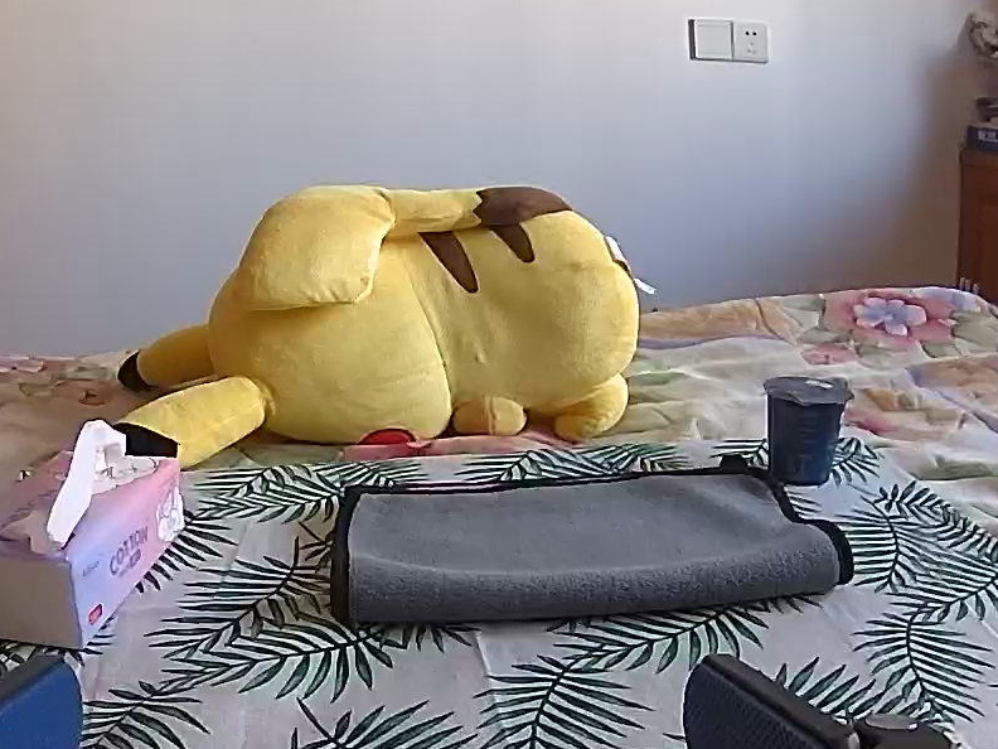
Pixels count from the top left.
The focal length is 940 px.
### is the yellow plush toy less than 9 cm across
Answer yes or no.
no

### To get to the grey towel at <454, 554>, what vertical direction in the photo does the yellow plush toy need to move in?
down

### In the picture, would the tissue box at <13, 594> be moved right or left to get to the yellow plush toy?
right

### i need to know: does the yellow plush toy go farther from the camera or closer to the camera when it's moved to the tissue box at <13, 594>?
closer

### Does the tissue box at <13, 594> appear to the left or to the right of the grey towel at <454, 554> in the frame?
left

### In this photo, which way must the tissue box at <13, 594> travel vertically to reach the yellow plush toy: up or down?
up

